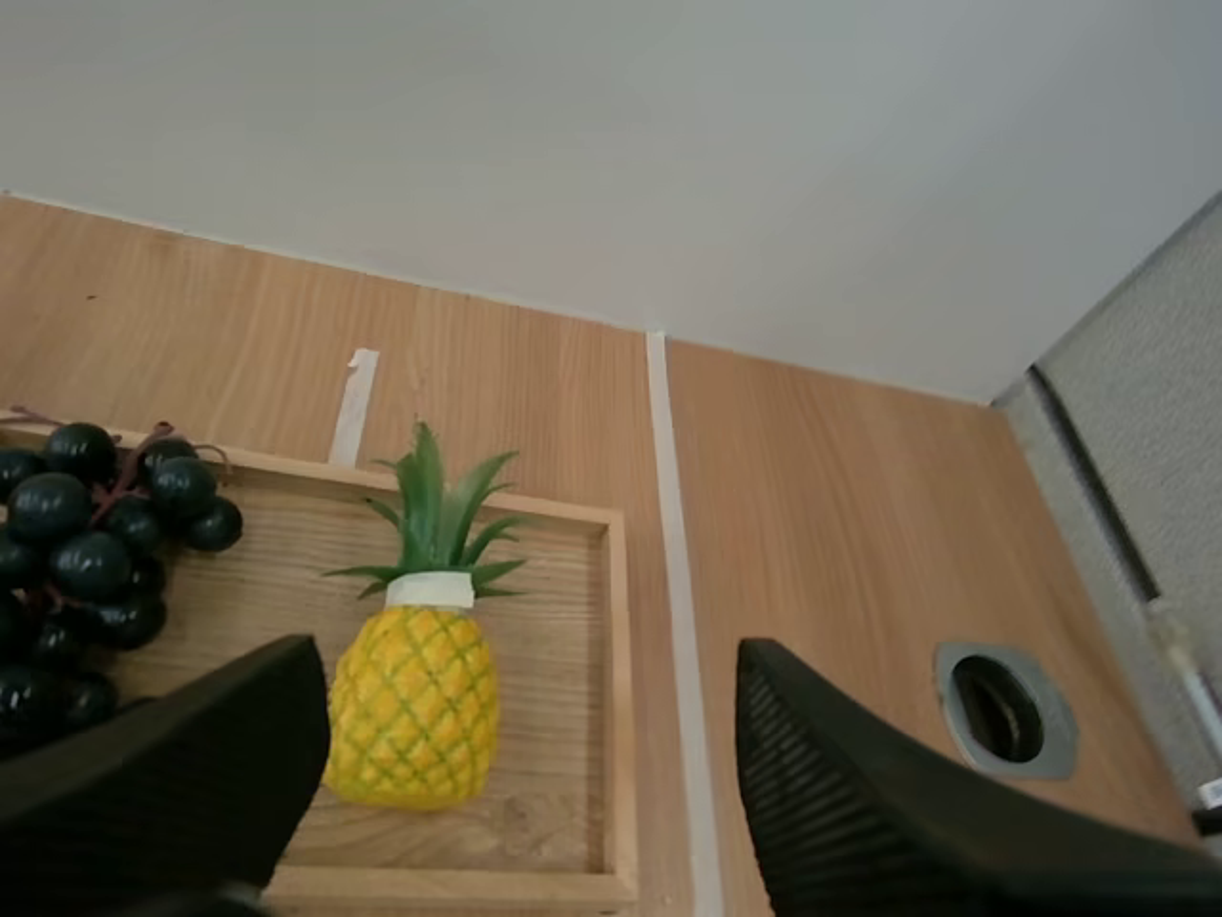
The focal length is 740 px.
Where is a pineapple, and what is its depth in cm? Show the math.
Pixel: (413, 692)
Opposite edges: (392, 804), (440, 462)
Size in pixels = √((440 − 392)² + (804 − 462)²) = 345 px
True size ≈ 11.6 cm
Depth = focal length × true size ÷ size in pixels = 740 × 11.6 ÷ 345 = 24.9 cm
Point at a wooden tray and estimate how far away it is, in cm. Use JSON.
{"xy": [545, 839], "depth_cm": 26.7}
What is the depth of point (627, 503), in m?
0.380
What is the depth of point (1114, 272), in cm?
44.2
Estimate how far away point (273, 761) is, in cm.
9.8
